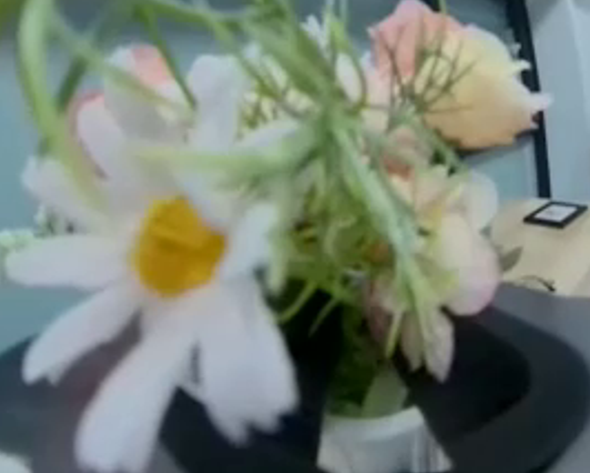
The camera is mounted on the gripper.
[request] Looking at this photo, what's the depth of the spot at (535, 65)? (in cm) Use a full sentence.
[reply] From where the picture was taken, the spot at (535, 65) is about 144.5 centimeters away.
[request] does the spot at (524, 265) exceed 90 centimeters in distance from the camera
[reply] Nope
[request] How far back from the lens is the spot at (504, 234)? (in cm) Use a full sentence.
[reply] By my estimate, the spot at (504, 234) is 73.8 centimeters from the camera.
